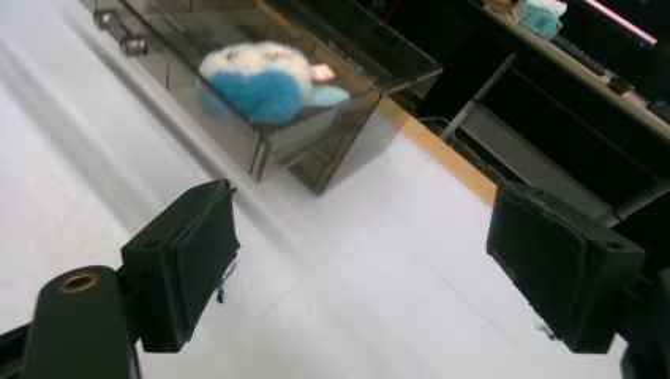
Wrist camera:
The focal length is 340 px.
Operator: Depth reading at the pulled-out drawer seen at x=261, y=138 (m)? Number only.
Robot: 0.159
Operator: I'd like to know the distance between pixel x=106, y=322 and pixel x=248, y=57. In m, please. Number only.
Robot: 0.163
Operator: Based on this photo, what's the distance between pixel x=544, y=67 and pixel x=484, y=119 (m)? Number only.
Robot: 0.641
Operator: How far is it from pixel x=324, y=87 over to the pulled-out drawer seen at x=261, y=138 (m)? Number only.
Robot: 0.070
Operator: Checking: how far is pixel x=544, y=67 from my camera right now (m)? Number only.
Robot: 0.914
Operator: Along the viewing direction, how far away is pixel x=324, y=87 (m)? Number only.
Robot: 0.211
